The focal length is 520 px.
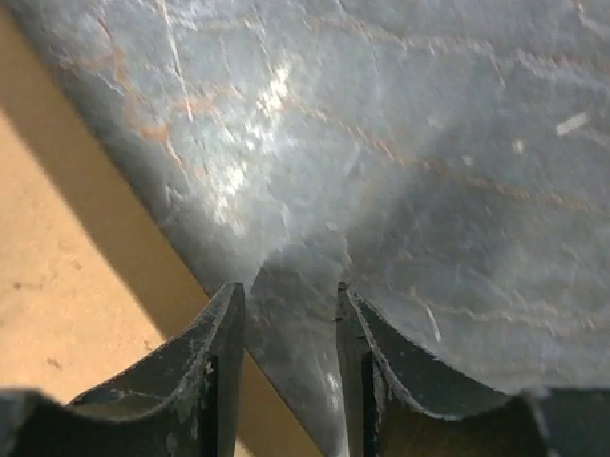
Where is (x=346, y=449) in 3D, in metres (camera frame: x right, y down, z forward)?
(0.013, 0.071, 0.166)

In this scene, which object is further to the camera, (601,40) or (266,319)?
(266,319)

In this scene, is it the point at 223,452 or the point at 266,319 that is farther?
the point at 266,319

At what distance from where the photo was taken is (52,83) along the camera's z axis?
0.158 metres

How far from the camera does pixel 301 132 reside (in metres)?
0.146

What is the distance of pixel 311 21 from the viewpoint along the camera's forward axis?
0.454 feet

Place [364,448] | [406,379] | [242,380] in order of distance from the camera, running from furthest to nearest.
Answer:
1. [242,380]
2. [364,448]
3. [406,379]

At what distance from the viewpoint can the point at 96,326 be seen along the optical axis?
138 mm

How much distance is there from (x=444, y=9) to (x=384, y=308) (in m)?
0.082

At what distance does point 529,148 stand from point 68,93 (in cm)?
13.6

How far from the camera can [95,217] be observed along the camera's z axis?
5.47 inches

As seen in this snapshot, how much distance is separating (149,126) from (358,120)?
0.063m

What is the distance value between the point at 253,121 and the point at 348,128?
28 mm

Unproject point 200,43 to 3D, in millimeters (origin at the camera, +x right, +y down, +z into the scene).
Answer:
(-30, -53, 147)

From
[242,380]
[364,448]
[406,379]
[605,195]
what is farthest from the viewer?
[242,380]

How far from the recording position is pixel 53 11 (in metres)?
0.155

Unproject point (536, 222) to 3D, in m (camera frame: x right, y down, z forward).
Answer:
(0.060, -0.002, 0.136)

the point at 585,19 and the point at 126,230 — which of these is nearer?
the point at 585,19

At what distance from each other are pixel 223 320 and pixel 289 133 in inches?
2.27

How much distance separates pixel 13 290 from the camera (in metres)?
0.142

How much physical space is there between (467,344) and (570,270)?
0.034m

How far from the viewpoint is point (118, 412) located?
0.216 feet

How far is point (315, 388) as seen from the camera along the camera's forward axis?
0.163m
